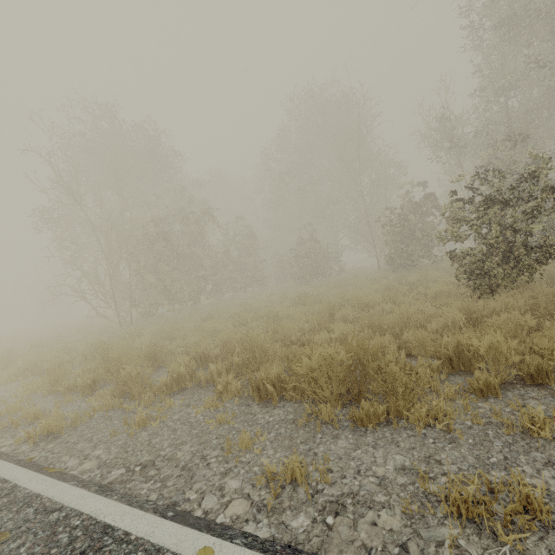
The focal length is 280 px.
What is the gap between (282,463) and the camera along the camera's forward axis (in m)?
2.49

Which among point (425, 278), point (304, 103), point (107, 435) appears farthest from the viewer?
point (304, 103)

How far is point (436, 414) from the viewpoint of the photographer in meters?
2.69

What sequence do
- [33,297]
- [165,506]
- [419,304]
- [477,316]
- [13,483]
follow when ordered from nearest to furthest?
[165,506] < [13,483] < [477,316] < [419,304] < [33,297]

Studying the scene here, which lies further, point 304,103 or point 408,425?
point 304,103

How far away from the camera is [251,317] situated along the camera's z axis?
955 centimetres

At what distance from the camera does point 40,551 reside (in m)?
1.83

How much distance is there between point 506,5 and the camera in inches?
459

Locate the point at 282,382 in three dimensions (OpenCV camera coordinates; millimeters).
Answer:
(66, 1467, 3863)

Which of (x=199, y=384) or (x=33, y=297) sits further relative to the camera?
(x=33, y=297)

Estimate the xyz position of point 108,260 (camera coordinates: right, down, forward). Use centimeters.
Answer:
(-793, -80, 1305)

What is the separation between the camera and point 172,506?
2.19 meters

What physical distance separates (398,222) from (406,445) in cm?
1468

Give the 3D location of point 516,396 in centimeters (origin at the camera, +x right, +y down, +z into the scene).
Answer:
(243, 121, 282)

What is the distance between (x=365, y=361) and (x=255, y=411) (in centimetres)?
155

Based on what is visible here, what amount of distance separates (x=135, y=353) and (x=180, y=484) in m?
4.23

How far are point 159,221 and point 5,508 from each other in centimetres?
1490

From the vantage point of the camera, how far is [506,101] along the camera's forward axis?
12945 mm

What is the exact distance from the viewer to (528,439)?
2.24 m

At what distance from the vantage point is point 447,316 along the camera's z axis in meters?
4.98

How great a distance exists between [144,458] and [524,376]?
13.8ft

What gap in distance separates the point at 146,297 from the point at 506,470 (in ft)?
50.6

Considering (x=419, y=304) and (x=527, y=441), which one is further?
(x=419, y=304)
